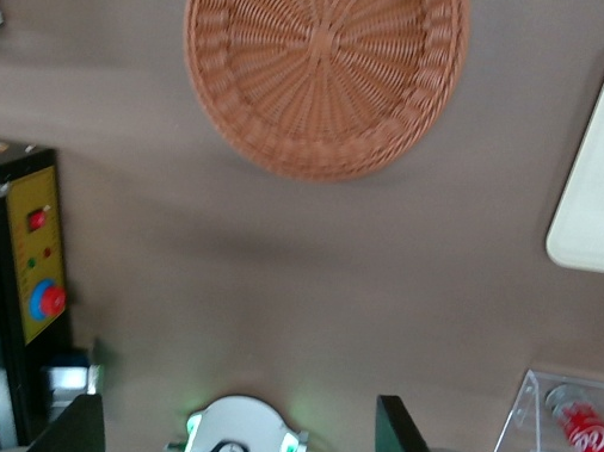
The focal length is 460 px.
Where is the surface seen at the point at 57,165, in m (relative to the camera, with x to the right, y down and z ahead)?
(-0.338, -0.084, 0.629)

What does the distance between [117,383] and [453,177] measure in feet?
2.035

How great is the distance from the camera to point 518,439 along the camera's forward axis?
0.701m

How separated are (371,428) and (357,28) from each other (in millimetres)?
581

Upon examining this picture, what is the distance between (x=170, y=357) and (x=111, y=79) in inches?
16.61

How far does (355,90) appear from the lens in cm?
54.7

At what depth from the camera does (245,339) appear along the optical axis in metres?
0.695

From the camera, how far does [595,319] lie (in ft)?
2.046

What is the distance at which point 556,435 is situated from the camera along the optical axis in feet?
2.194

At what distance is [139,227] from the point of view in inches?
25.53

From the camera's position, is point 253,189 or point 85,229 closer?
point 253,189

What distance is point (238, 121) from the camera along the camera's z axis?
0.547 metres

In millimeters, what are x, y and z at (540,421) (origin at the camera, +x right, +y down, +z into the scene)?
(346, 285, 671)

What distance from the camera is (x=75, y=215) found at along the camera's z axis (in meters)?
0.652

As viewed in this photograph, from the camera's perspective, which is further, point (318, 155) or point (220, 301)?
point (220, 301)

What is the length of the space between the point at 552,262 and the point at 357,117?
0.312 metres

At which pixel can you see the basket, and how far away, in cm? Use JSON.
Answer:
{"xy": [325, 62], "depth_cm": 54.1}

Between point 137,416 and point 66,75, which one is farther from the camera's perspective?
point 137,416
